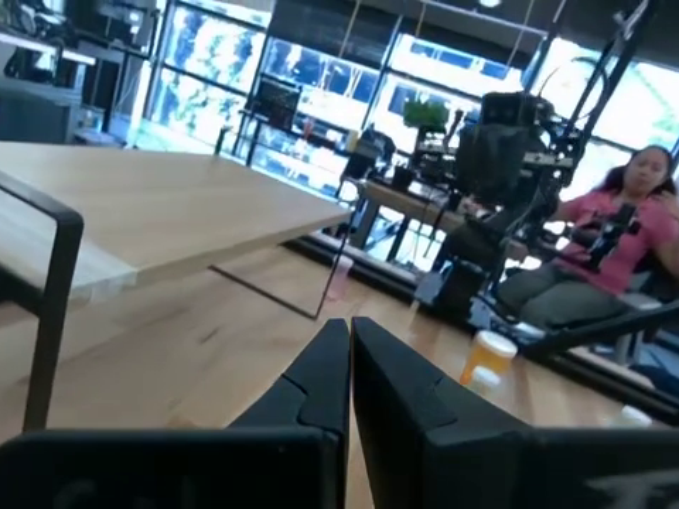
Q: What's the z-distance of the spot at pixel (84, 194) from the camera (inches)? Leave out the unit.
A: 11.0
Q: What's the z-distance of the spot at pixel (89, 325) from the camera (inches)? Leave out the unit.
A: 15.7
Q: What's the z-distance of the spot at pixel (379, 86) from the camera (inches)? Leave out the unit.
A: 156.6
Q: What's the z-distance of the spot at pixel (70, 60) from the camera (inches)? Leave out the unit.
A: 128.1
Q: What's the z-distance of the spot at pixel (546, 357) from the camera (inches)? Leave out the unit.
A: 28.6
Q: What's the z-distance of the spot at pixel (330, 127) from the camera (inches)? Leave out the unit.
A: 161.6
